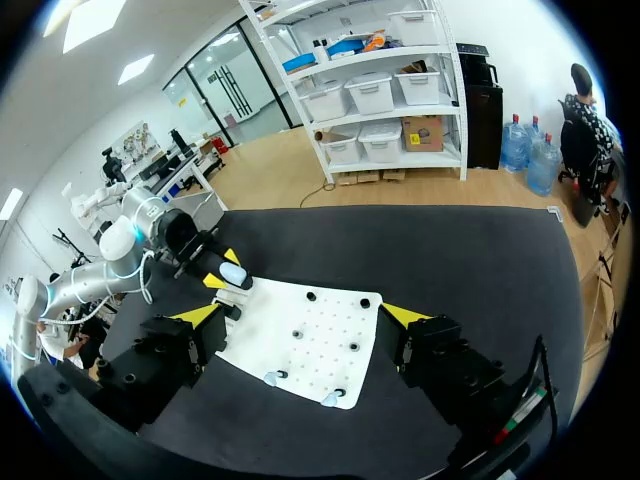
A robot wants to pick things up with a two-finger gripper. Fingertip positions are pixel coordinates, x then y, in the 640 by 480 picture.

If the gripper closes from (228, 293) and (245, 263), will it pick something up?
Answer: Yes

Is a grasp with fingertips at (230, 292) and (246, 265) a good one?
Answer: Yes

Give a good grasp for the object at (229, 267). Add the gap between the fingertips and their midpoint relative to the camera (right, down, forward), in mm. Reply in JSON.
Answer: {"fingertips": [[231, 290], [244, 267]], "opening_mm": 49, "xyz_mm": [-119, 78, 345]}

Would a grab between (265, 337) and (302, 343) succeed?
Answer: No

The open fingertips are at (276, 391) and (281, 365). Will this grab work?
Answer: Yes

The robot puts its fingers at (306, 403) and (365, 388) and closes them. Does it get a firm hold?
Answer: Yes

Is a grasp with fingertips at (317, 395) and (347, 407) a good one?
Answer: Yes

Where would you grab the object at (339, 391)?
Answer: [[323, 389], [348, 404]]

